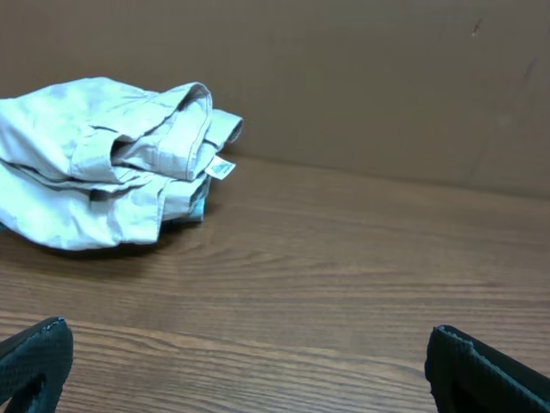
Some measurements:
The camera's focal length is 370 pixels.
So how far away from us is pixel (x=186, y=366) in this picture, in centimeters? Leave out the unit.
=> 26.9
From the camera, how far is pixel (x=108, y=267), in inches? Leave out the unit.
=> 13.5
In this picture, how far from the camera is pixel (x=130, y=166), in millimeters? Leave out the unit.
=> 366
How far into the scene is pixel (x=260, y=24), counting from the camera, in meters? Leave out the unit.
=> 0.506
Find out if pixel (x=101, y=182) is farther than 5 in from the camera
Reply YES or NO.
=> YES.
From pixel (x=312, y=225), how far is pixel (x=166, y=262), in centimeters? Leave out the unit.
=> 18.9
